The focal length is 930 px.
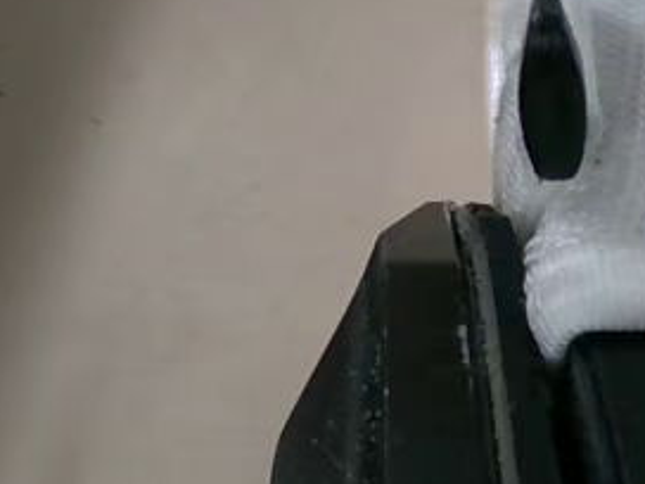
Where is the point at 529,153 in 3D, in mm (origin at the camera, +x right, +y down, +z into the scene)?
(16, -7, 71)

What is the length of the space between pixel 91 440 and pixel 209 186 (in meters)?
0.043

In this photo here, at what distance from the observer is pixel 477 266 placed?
69 mm

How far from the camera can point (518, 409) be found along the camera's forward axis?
2.39 inches

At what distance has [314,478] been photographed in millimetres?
63

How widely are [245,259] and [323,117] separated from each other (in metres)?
0.028

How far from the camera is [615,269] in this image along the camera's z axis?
0.064 m

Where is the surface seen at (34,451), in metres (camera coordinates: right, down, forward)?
(-0.040, 0.029, 0.137)

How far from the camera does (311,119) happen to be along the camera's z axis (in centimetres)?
15.7

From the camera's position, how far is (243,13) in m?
0.173

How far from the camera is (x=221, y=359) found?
13.9 cm

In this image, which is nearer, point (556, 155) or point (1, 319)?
point (556, 155)

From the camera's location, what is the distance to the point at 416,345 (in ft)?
0.213

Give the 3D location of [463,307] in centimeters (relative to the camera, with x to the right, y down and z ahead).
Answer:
(1.0, 0.5, 6.7)

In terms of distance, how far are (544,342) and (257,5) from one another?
12.4 cm

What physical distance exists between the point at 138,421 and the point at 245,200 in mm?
37

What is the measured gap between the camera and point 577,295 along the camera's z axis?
0.208ft

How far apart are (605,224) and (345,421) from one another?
0.024 metres

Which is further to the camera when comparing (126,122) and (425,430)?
(126,122)

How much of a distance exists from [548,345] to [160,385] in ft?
0.280

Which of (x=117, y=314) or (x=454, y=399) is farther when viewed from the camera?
(x=117, y=314)
